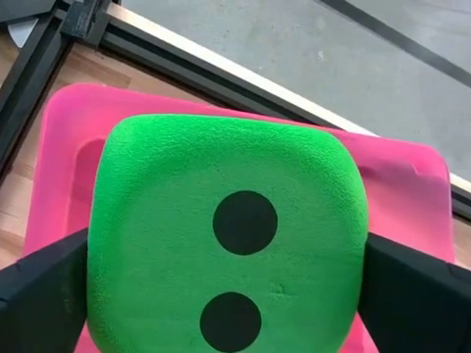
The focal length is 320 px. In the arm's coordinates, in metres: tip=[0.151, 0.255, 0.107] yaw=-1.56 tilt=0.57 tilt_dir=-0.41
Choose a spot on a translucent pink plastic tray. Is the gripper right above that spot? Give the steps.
Translucent pink plastic tray: pixel (403, 172)
Spot straight below the gripper: (221, 234)
Offset right in the picture ≈ 0.169 m
Offset up in the picture ≈ 0.044 m
Picture right, in the arm's axes = (cos(yaw), sin(yaw)) = (cos(-1.56), sin(-1.56)) = (0.011, -1.000)
Picture up, in the arm's axes = (-sin(yaw), cos(yaw)) = (1.000, 0.011)
Move = offset right * picture right + offset up * picture up = 0.169 * (0.011, -1.000) + 0.044 * (1.000, 0.011) = (0.046, -0.169) m
Goal = tip + move = (0.151, 0.255) + (0.046, -0.169) = (0.197, 0.086) m
Length of the move = sqrt(0.046^2 + (-0.169)^2) = 0.175 m
Lined up (within 0.02 m)? 0.175 >= 0.02, so no
